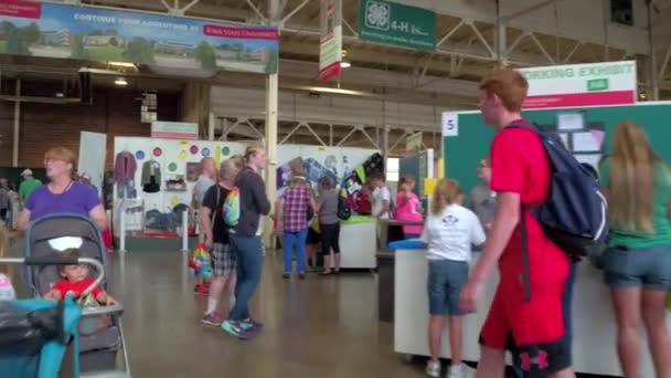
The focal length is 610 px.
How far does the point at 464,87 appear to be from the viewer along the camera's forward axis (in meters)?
18.6

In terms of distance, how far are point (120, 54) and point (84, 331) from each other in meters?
8.79

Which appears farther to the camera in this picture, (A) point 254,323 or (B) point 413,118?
(B) point 413,118

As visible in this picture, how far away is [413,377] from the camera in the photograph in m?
3.65

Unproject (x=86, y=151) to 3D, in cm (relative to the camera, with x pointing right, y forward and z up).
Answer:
(-473, 1153, 70)

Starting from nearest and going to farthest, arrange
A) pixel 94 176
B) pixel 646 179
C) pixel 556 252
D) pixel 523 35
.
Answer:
pixel 556 252
pixel 646 179
pixel 94 176
pixel 523 35

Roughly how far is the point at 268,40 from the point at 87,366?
917 cm

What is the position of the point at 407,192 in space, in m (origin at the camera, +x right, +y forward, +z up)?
(0.90, 7.57, -0.05)

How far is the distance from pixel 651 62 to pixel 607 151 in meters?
13.2

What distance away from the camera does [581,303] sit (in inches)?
134

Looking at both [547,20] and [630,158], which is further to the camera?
[547,20]

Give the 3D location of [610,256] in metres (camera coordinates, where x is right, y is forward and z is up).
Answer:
(1.29, 2.83, -0.32)

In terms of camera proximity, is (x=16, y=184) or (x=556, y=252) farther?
(x=16, y=184)

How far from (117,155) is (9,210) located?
17.2 feet

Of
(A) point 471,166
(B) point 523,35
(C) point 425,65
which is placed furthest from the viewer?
(C) point 425,65

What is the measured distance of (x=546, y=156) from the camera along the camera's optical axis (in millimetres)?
2018

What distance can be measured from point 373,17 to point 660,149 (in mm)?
7542

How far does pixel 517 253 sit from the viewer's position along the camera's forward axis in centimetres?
200

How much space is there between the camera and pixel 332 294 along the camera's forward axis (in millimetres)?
6754

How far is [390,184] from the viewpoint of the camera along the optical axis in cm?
1669

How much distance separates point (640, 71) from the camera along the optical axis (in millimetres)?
16812

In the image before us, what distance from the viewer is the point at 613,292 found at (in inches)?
112

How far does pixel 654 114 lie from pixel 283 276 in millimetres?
5146
